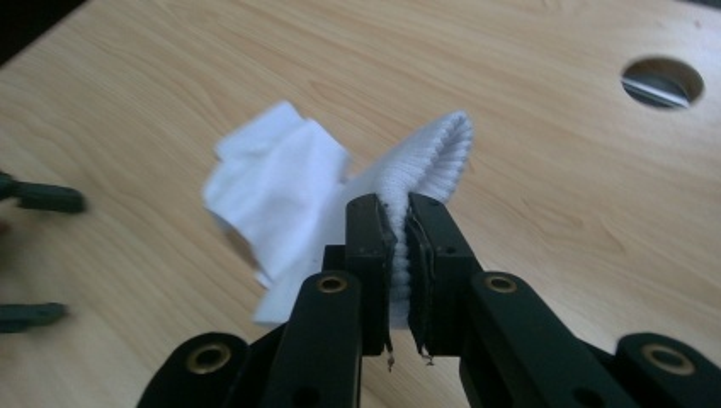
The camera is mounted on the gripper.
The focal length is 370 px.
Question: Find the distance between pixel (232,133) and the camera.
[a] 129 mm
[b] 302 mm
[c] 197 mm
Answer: b

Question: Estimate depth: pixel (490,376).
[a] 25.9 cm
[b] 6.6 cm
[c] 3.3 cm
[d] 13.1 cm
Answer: b

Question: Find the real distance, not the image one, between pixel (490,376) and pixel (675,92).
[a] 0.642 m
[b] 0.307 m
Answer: b

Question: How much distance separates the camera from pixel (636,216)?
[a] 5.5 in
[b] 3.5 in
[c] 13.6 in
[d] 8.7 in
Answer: d

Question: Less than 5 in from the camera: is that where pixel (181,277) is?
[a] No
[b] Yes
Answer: a

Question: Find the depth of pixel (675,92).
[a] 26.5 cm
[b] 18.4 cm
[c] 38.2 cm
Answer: a

